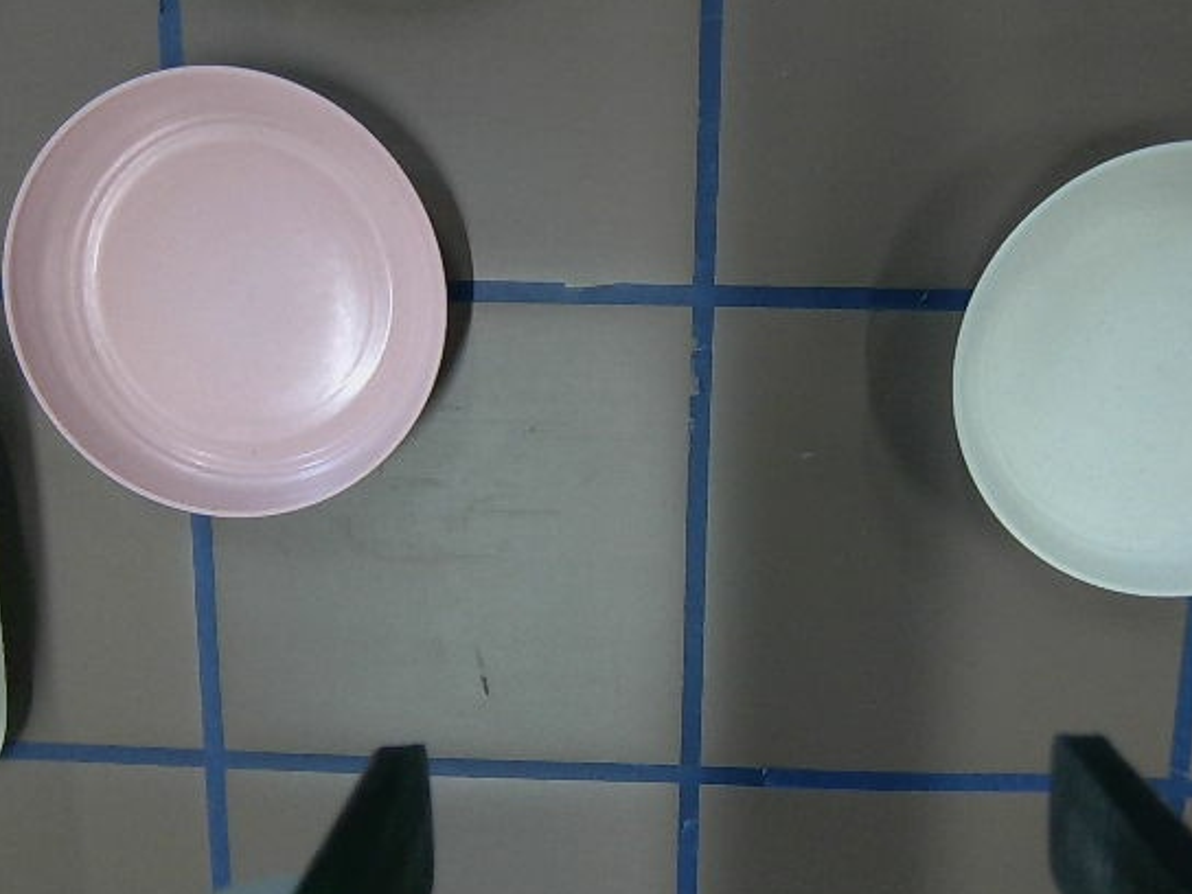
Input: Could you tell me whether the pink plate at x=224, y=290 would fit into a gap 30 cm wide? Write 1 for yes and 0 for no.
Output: 1
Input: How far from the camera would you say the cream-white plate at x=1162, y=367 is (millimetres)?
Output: 469 mm
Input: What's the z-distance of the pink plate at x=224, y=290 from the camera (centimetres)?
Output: 48.4 cm
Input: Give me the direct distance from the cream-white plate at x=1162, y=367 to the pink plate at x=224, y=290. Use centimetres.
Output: 43.8 cm
